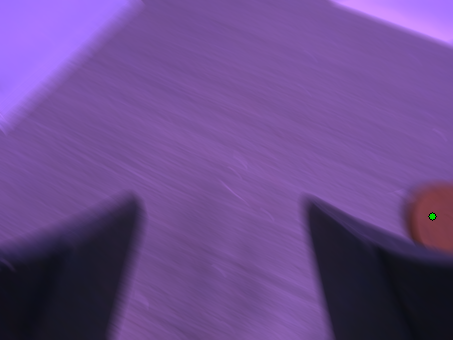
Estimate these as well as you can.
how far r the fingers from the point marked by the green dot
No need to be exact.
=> The gap is 0.26 metres.
